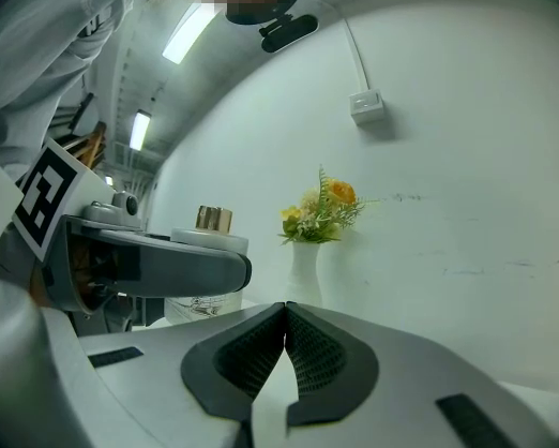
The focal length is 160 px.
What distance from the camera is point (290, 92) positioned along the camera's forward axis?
60.6cm

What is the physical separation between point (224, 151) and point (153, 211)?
7.410 feet

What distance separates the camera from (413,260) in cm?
26.0

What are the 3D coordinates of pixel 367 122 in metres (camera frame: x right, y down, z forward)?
(0.243, -0.279, 0.367)

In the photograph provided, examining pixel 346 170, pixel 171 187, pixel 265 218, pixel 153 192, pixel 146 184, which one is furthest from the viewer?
pixel 146 184

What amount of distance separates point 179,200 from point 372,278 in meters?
1.515

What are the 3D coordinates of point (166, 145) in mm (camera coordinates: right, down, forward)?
(-2181, -1480, 2588)

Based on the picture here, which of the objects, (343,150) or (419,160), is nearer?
(419,160)

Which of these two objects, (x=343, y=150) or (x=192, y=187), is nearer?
(x=343, y=150)

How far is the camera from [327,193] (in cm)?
23.9

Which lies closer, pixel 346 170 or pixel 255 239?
pixel 346 170

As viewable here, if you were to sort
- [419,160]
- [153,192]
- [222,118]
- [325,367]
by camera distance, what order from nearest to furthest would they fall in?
[325,367], [419,160], [222,118], [153,192]

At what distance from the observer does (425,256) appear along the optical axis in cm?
24.7

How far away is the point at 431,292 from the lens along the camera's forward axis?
22.7 centimetres

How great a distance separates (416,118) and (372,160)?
0.551 ft

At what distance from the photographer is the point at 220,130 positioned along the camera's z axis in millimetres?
1020

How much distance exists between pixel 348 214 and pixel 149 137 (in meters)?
3.584

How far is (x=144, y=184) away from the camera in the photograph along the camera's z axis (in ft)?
12.109

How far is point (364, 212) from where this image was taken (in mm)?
344

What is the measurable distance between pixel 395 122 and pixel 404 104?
7.1 cm

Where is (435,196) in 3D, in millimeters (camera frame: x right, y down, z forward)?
(319, -53, 250)

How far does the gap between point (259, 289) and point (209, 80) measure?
83.18 inches

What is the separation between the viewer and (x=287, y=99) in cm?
61.1
